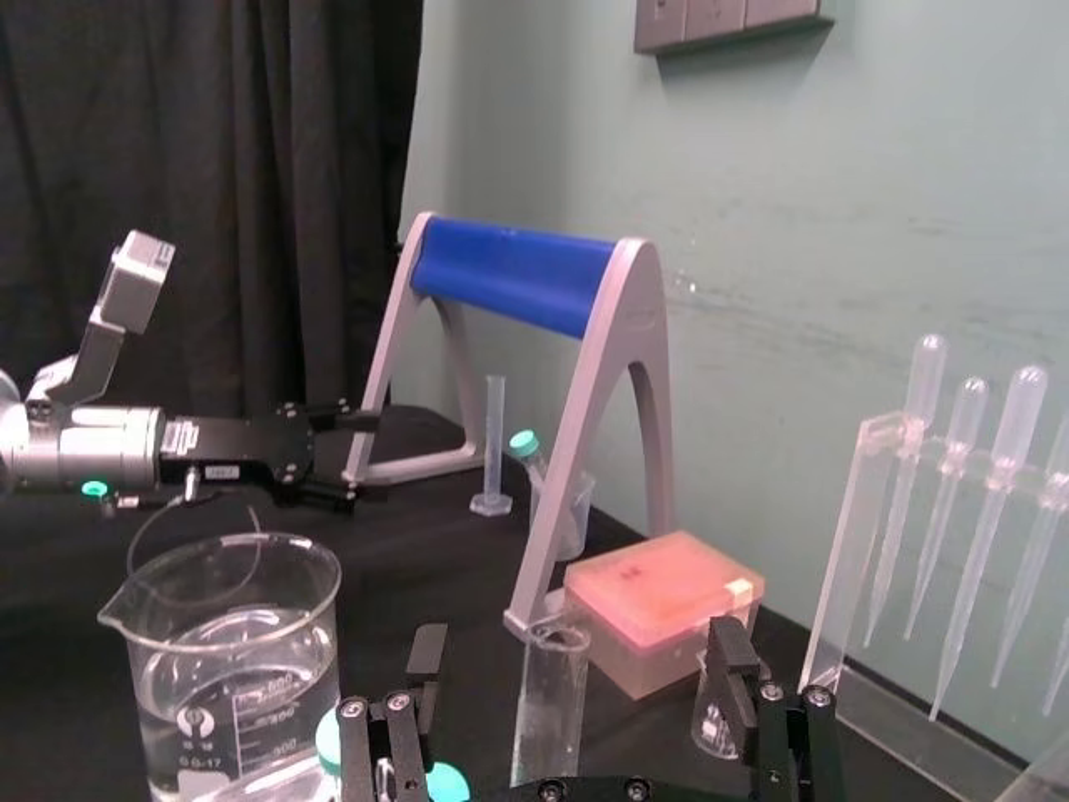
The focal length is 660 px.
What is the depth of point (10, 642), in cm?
42.2
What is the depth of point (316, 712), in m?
0.296
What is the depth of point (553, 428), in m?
1.164
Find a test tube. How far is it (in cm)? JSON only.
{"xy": [548, 704], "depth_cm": 18.0}
